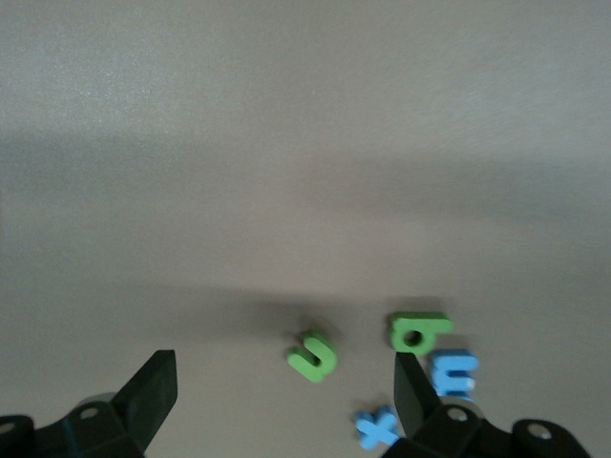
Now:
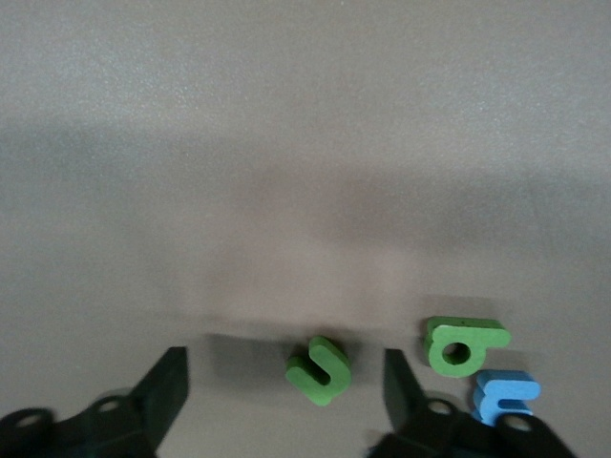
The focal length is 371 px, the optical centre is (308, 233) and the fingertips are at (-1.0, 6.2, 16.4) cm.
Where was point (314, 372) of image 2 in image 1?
[308, 357]
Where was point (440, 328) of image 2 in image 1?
[400, 321]
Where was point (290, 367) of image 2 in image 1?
[290, 354]
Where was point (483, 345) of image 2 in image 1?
[433, 332]
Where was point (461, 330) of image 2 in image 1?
[416, 321]
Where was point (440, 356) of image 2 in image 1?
[401, 341]
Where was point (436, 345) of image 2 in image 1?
[398, 333]
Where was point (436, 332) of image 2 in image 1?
[397, 324]
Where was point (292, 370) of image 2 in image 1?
[291, 356]
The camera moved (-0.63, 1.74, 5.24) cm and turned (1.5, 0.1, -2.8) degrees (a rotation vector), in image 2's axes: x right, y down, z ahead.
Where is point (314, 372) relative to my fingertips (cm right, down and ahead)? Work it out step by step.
Same point in image 1: (308, 357)
Lens distortion: small
With the camera's turn undone = (308, 357) rotated by (-1.5, -0.1, 2.8) degrees = (301, 368)
Shift in x = 301 − 314 = -13 px
Pixels from centre = 301 − 308 = -7 px
Depth = (focal length × move right − pixels from centre × move ahead) / shift = (371 × (-0.63) − (-7) × 5.24) / (-13) = (-233.73 − (-36.68)) / (-13) = -197.05 / (-13) = 15.2 cm
Right of the camera = (x − centre x) × depth / focal length = (314 − 308) × 15.2 / 371 = 0.2 cm
Down from the camera = (y − centre y) × depth / focal length = (372 − 233) × 15.2 / 371 = 5.7 cm
From the fingertips = (right, down, depth) − fingertips = (0.2, 5.7, 15.2) − (-1.0, 6.2, 16.4) = (1.2, -0.5, -1.2) cm
Would the fingertips close on that exact spot? yes
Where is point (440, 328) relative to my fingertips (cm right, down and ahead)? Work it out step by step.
Same point in image 1: (400, 321)
Lens distortion: small
With the camera's turn undone = (400, 321) rotated by (-1.5, -0.1, 2.8) degrees = (395, 336)
Shift in x = 395 − 440 = -45 px
Pixels from centre = 395 − 308 = 87 px
Depth = (focal length × move right − pixels from centre × move ahead) / shift = (371 × (-0.63) − 87 × 5.24) / (-45) = (-233.73 − 455.88) / (-45) = -689.61 / (-45) = 15.3 cm
Right of the camera = (x − centre x) × depth / focal length = (440 − 308) × 15.3 / 371 = 5.4 cm
Down from the camera = (y − centre y) × depth / focal length = (328 − 233) × 15.3 / 371 = 3.9 cm
From the fingertips = (right, down, depth) − fingertips = (5.4, 3.9, 15.3) − (-1.0, 6.2, 16.4) = (6.4, -2.3, -1.1) cm
Would the fingertips close on that exact spot? no
